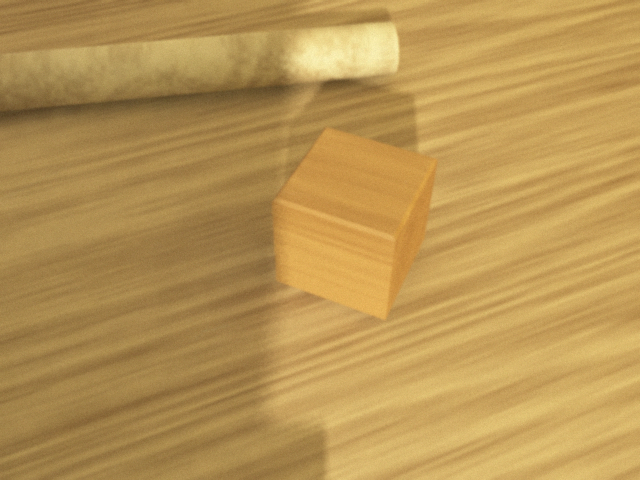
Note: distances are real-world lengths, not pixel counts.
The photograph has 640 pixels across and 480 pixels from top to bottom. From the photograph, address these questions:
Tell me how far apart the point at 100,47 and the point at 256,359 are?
0.17 meters

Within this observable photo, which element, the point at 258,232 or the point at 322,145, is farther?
the point at 258,232

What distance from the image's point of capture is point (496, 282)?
0.850 ft

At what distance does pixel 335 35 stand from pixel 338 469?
0.657 feet

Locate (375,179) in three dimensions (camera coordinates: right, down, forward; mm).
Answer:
(18, -20, 234)

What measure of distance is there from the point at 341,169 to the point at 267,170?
70 mm

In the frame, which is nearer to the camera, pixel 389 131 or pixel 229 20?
pixel 389 131

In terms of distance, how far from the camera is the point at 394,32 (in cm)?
32.9

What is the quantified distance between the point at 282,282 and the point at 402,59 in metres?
0.16

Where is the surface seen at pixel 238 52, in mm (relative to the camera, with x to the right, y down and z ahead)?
(-37, -85, 319)

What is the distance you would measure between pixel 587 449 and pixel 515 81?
0.19 m

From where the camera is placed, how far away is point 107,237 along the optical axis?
27.3 cm

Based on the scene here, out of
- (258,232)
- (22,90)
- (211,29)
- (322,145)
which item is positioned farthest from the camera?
(211,29)

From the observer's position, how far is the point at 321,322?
246mm

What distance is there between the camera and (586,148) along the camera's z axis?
12.26 inches

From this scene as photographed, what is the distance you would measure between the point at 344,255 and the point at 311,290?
27 millimetres

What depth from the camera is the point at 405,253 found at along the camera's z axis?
24.1 cm

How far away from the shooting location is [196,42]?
320 millimetres

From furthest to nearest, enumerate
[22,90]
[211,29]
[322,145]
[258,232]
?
[211,29] → [22,90] → [258,232] → [322,145]

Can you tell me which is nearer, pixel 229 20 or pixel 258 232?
pixel 258 232

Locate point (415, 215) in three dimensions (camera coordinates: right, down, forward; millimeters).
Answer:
(32, -8, 236)

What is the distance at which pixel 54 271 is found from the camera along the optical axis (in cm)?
26.1

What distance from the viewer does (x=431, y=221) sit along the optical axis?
0.919 ft
